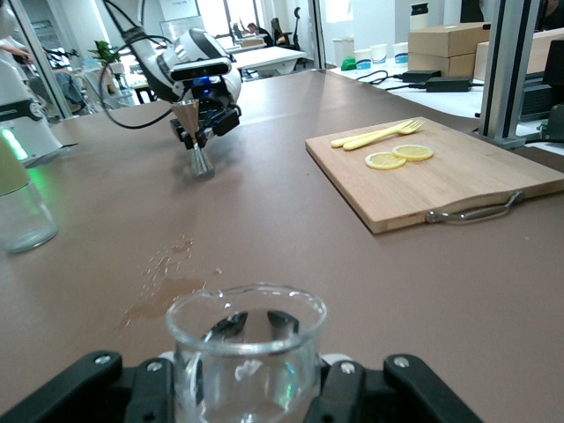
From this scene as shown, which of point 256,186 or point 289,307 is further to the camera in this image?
point 256,186

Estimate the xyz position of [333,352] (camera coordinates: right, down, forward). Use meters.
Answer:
(0.037, 0.103, 0.252)

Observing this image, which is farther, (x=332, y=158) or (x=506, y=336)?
(x=332, y=158)

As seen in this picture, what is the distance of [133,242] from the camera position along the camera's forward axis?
1.455ft

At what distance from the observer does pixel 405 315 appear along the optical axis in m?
0.271

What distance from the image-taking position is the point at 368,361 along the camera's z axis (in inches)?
9.48

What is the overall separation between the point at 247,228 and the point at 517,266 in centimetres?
28.6

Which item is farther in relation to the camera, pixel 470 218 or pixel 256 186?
pixel 256 186

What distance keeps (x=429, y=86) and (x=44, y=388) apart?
1032 millimetres

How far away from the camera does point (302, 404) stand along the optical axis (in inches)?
3.49

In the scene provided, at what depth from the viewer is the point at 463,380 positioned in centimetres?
21.8

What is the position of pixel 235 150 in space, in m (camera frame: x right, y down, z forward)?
(-0.103, -0.132, 0.721)

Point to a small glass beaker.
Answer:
(247, 348)

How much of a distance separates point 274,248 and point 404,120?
43.3 cm

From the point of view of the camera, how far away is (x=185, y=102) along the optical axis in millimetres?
526

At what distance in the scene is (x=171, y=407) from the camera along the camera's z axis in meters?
0.088

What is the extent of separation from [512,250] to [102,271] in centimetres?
43.4

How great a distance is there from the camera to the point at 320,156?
1.849 feet
